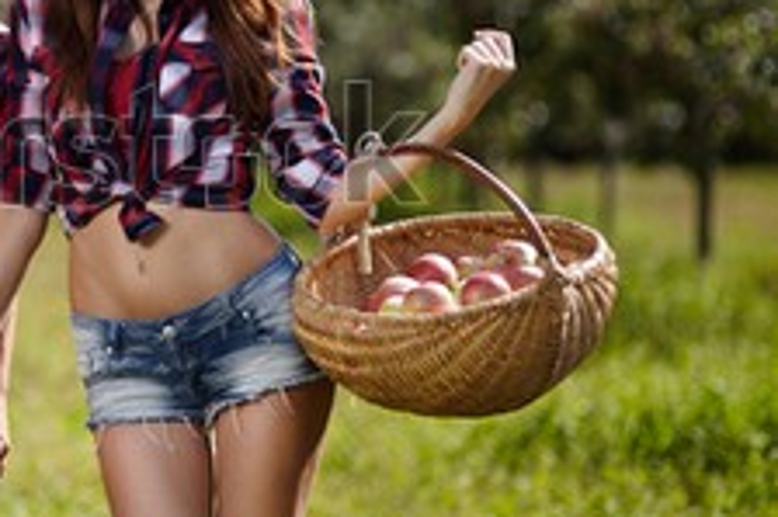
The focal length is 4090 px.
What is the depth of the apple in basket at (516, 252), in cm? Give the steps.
Edge pixels: (490, 253), (538, 253)
True span ≈ 8.6 cm
Span in pixels = 538 - 490 = 48 px
Depth = focal length * true span / span in pixels = 4090 * 8.6 / 48 = 732.8 cm
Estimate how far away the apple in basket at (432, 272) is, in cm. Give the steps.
Edge pixels: (406, 267), (460, 279)
True span ≈ 9.9 cm
Span in pixels = sqrt((460 - 406)^2 + (279 - 267)^2) = 55 px
Depth = focal length * true span / span in pixels = 4090 * 9.9 / 55 = 736.2 cm
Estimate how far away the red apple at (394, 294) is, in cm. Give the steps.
Edge pixels: (404, 274), (377, 311)
True span ≈ 8.2 cm
Span in pixels = sqrt((404 - 377)^2 + (311 - 274)^2) = 46 px
Depth = focal length * true span / span in pixels = 4090 * 8.2 / 46 = 729.1 cm
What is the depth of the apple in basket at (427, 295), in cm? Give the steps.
Edge pixels: (403, 301), (459, 301)
True span ≈ 9.7 cm
Span in pixels = 459 - 403 = 56 px
Depth = focal length * true span / span in pixels = 4090 * 9.7 / 56 = 708.4 cm
